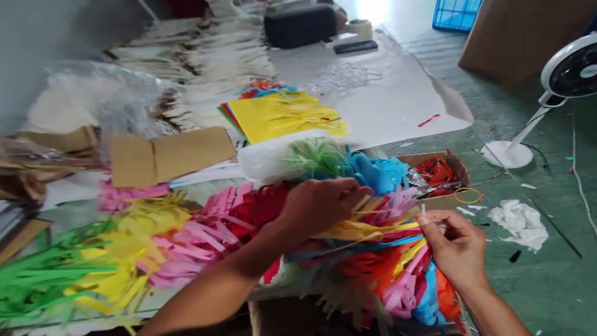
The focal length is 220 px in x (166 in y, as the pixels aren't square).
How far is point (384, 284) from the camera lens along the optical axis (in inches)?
9.82

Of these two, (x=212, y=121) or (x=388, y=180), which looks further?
(x=212, y=121)

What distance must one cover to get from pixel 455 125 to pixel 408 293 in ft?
1.620

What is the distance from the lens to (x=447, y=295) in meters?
0.240

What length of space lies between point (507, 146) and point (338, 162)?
1643 mm

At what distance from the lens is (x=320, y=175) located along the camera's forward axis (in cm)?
40.3

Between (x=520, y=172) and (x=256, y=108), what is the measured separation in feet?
5.216

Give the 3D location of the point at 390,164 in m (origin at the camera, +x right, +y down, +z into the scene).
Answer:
(0.181, -0.012, 0.424)

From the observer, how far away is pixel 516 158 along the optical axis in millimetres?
1236

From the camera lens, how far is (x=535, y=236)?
0.252 m

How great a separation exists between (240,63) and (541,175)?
1.727 metres

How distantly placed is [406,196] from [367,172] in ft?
0.303

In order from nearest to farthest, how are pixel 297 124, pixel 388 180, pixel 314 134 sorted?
pixel 388 180 < pixel 314 134 < pixel 297 124

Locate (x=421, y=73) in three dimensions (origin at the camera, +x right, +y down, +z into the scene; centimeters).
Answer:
(37.9, -38.1, 70.0)

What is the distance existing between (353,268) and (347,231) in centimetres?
6.7

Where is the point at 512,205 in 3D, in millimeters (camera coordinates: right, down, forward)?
(354, 77, 299)

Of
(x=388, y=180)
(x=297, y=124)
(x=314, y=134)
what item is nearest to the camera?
(x=388, y=180)

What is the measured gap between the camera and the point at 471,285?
205 millimetres

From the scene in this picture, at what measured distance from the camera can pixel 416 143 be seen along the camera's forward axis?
5.094 ft

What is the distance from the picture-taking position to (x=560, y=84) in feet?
2.460

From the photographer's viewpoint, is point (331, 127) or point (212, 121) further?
point (212, 121)

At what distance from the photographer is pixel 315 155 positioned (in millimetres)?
429

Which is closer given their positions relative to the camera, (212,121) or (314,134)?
(314,134)
